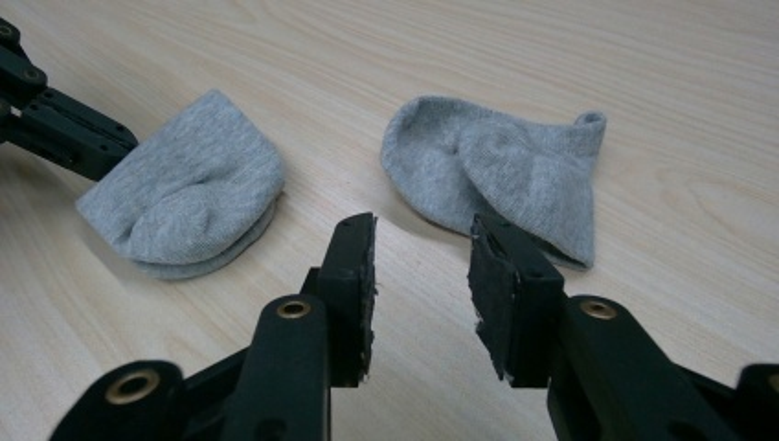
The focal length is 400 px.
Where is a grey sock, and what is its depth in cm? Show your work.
Position in the image: (184, 195)
Opposite edges: (121, 254), (257, 131)
Span in pixels = √((257 − 121)² + (254 − 131)²) = 183 px
True span ≈ 7.8 cm
Depth = focal length × true span / span in pixels = 400 × 7.8 / 183 = 17.0 cm
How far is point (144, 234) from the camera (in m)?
0.166
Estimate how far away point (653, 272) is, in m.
0.157
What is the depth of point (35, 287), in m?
0.166
